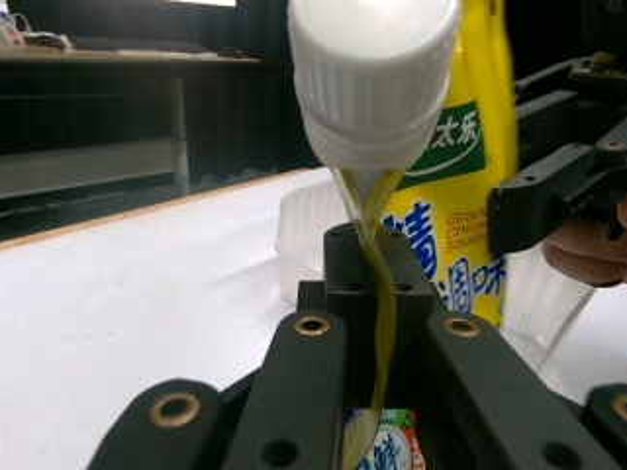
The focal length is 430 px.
- Quick one: the spot at pixel (261, 169) nearer the lens than the spot at pixel (422, 26)?
A: No
B: Yes
- A
- Depth-wise, which is further back, the spot at pixel (122, 190) or the spot at pixel (228, 167)?
A: the spot at pixel (122, 190)
B: the spot at pixel (228, 167)
- B
- What's the depth to the spot at pixel (243, 102)?
A: 418 centimeters
B: 202 centimeters
C: 291 centimeters
D: 601 centimeters
- B
- Find the depth of the spot at pixel (159, 282).
A: 39 centimeters
B: 151 centimeters
C: 77 centimeters
D: 20 centimeters
- A
- The spot at pixel (224, 61) — depth?
A: 137 centimeters
B: 243 centimeters
- A
